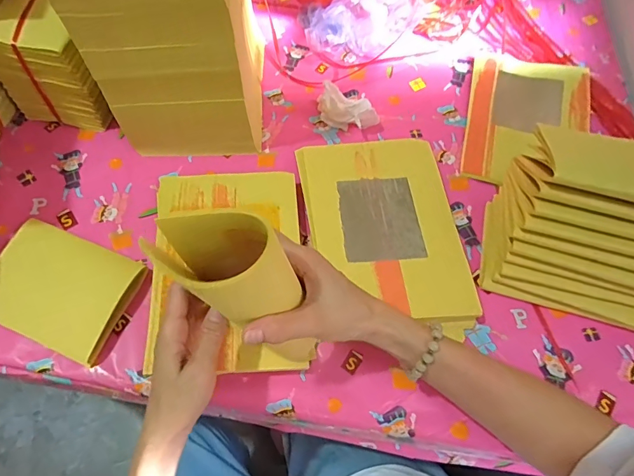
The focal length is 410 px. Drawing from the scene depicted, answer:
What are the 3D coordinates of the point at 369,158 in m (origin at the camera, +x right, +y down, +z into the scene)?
(0.064, -0.098, 0.519)

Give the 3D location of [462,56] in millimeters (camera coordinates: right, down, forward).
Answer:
(222, -278, 655)

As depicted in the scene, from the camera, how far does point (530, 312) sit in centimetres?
46.5

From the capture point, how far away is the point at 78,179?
1.670 feet

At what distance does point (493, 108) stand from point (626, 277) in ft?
0.976

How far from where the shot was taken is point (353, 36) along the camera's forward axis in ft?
2.068

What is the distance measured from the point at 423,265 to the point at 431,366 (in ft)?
0.443

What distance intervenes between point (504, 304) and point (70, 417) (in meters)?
1.107

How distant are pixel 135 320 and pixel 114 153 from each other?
0.236 metres

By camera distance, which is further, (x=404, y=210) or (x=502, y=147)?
(x=502, y=147)

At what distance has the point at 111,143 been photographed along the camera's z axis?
53.5 cm

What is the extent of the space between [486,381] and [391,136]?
349 mm

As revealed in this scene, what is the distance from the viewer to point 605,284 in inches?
17.06

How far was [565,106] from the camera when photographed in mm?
611

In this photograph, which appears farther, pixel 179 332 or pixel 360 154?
pixel 360 154

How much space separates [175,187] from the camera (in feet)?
1.611

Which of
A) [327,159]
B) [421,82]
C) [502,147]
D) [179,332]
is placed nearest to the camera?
[179,332]

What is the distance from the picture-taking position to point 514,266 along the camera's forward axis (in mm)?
451

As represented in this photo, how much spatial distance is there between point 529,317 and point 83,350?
471mm

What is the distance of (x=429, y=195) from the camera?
499 mm

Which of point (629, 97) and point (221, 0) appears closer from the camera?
point (221, 0)

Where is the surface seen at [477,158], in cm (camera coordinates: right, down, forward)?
(20.9, -10.4, 56.1)

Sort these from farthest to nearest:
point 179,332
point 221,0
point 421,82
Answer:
point 421,82 → point 221,0 → point 179,332
